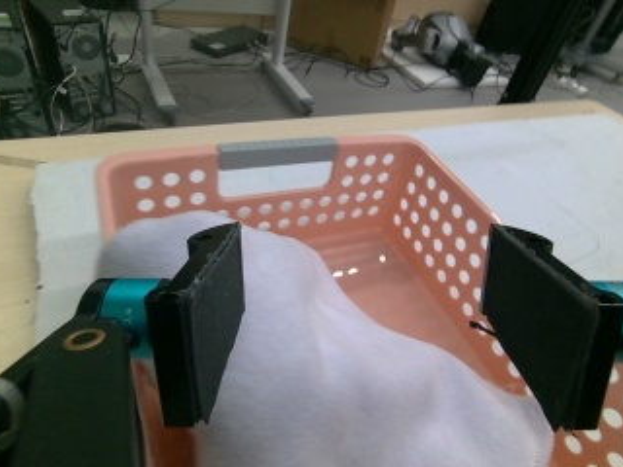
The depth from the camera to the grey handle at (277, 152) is 0.27 meters.
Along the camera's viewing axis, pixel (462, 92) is 2.36 meters out.
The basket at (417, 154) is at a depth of 0.30 meters.
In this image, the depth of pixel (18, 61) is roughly 1.29 meters.
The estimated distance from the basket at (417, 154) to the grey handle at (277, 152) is 0.10 meters.
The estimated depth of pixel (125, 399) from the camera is 0.05 meters.
